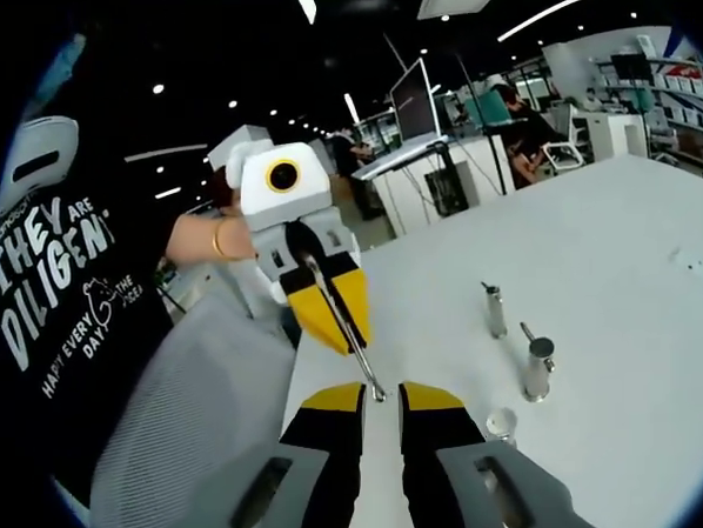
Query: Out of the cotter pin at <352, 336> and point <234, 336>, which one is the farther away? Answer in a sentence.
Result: Of the cotter pin at <352, 336> and point <234, 336>, the one farther from the camera is point <234, 336>.
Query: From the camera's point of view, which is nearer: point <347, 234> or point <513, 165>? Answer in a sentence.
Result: Between point <347, 234> and point <513, 165>, the one that comes first in depth is point <347, 234>.
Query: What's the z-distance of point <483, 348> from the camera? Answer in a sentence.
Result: Along the camera's viewing axis, point <483, 348> is 227 mm out.
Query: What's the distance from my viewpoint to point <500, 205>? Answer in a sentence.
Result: From the lens, point <500, 205> is about 506 mm away.
